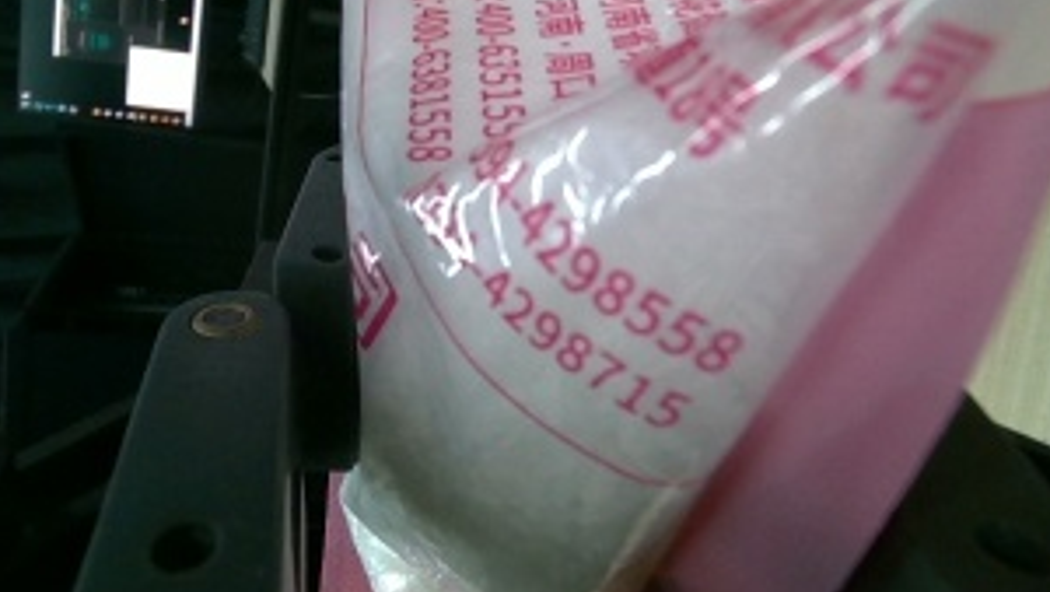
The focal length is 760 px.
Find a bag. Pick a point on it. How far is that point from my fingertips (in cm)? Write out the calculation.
Where the fingertips would meet: pixel (512, 217), depth ≈ 11.2 cm
Bag: pixel (680, 187), depth ≈ 6.5 cm
Forward = object depth − fingertip depth = 6.5 − 11.2 = -4.7 cm
Right of the fingertips ≈ 1.0 cm
Down from the fingertips ≈ -0.3 cm
Distance = √(forward² + right² + down²) = √((-4.7)² + 1.0² + (-0.3)²) = 4.8 cm
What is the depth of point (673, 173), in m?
0.066
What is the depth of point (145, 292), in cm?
197.0
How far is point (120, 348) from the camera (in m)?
1.627
